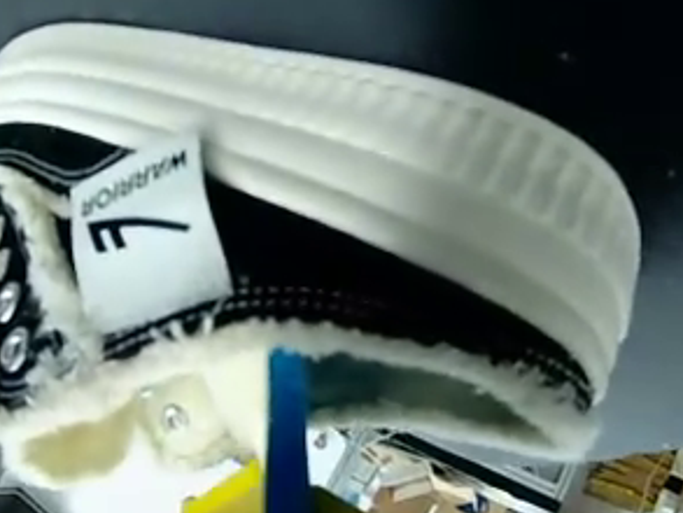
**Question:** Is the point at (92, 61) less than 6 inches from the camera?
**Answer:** yes

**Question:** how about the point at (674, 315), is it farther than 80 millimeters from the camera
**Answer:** yes

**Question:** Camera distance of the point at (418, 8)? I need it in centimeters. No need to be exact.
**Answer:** 7 centimeters

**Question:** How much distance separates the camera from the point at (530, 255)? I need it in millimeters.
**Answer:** 78 millimeters

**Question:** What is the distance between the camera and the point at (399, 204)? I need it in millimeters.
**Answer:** 83 millimeters

